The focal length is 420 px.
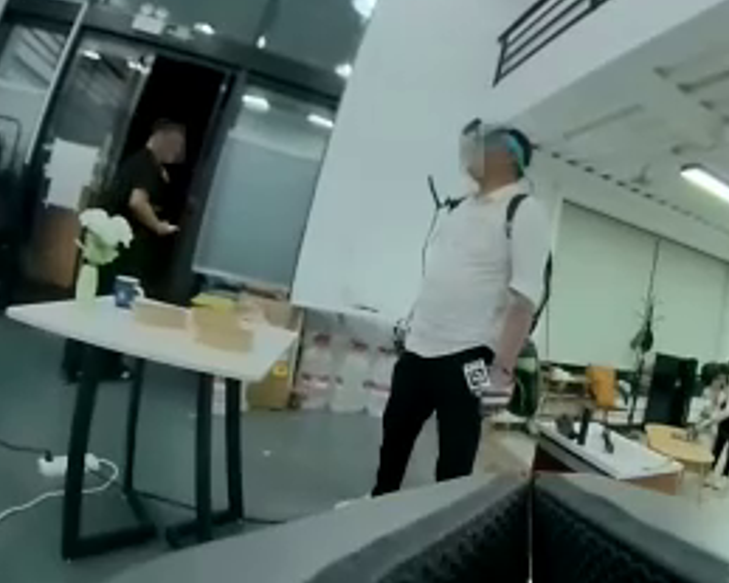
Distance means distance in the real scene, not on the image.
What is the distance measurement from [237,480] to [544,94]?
2624mm

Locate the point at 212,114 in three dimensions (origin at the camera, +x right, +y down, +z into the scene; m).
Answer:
(-1.390, -1.498, 3.705)

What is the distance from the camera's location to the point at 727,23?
3.661 feet

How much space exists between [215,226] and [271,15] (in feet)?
6.575

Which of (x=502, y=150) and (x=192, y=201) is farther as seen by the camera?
(x=192, y=201)

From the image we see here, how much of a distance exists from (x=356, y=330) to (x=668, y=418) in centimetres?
390.3

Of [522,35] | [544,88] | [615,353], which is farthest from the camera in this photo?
[615,353]

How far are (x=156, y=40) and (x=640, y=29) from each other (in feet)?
12.558

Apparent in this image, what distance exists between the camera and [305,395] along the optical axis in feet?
10.441

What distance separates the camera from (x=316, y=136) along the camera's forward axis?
153.56 inches

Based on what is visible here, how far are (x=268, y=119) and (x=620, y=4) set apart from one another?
306.6cm

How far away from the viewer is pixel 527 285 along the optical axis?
129.7 centimetres

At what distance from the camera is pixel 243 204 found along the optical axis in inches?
152.32

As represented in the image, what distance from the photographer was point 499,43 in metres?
3.752

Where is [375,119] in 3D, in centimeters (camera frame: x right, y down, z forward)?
(4.2, -149.7, 364.6)

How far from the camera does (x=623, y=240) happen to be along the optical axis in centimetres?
424.5

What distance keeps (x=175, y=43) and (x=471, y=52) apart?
2.710 meters

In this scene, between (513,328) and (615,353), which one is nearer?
(513,328)

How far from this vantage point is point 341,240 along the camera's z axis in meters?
3.674

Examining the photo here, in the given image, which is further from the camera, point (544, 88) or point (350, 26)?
point (350, 26)

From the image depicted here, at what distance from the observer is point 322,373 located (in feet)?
10.580

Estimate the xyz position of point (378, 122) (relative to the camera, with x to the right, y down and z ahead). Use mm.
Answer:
(68, -1475, 3652)

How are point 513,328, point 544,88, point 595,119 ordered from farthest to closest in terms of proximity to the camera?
point 595,119, point 544,88, point 513,328
